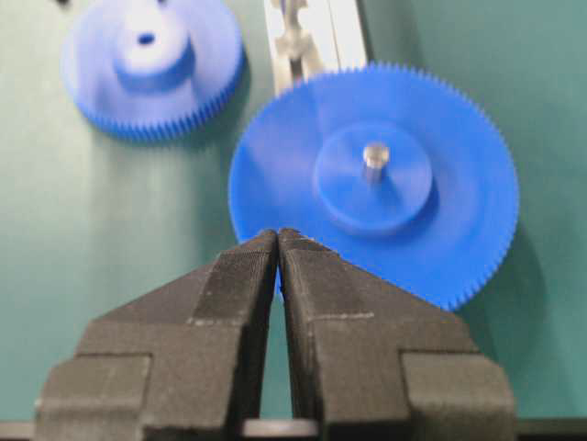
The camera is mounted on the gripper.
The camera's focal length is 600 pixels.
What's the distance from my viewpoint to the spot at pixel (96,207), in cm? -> 35.4 cm
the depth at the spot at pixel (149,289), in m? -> 0.333 m
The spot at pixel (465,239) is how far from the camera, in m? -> 0.286 m
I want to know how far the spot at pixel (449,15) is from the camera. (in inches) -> 15.6 in
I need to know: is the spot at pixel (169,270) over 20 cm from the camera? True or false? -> true
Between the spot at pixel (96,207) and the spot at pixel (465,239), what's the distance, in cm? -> 21.1 cm
